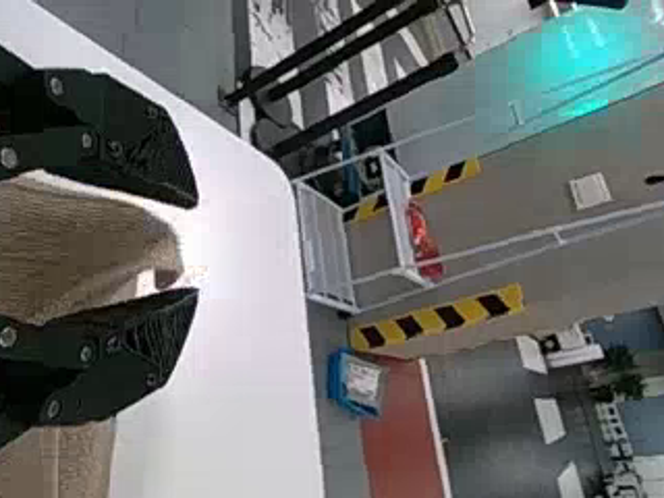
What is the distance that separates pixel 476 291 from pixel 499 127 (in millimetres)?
752

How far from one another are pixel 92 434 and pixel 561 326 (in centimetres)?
247.7

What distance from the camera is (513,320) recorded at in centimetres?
197.2

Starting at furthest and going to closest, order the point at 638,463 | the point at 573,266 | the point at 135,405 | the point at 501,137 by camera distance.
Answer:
the point at 638,463 → the point at 501,137 → the point at 573,266 → the point at 135,405

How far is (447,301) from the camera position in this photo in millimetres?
1892

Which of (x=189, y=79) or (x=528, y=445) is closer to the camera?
(x=189, y=79)

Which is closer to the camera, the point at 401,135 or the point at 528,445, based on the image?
the point at 401,135

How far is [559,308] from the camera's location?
187.0cm

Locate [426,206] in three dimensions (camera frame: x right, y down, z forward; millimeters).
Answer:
(442, -199, 2081)

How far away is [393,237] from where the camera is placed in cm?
211.9

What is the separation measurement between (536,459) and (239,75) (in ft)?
15.95

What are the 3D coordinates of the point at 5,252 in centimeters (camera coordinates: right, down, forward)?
(-15.7, 0.1, 22.1)

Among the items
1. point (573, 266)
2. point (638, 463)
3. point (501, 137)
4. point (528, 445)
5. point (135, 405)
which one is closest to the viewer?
point (135, 405)

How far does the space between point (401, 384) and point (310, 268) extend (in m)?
0.99

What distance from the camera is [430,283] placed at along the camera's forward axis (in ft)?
6.11

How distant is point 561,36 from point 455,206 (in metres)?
0.91

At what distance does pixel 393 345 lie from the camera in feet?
7.01

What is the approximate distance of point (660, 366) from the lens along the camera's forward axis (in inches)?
460.84

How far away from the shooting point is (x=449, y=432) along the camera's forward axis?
2.89 meters

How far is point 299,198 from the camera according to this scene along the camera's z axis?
2016 mm

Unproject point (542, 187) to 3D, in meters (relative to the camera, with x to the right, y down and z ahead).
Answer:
(0.867, -0.252, 1.808)

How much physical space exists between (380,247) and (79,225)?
6.320 feet
